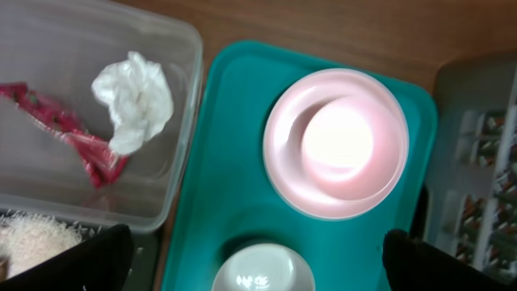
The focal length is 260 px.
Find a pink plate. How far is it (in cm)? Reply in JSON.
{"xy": [336, 137], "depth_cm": 34.0}
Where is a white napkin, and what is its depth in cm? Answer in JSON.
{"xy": [130, 87], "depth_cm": 26.8}
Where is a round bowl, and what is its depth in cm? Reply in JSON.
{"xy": [266, 267], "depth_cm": 34.4}
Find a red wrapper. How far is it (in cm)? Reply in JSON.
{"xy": [56, 120], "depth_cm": 27.8}
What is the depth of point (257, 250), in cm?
34.0
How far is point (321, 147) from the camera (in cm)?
33.9
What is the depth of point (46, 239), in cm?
31.6
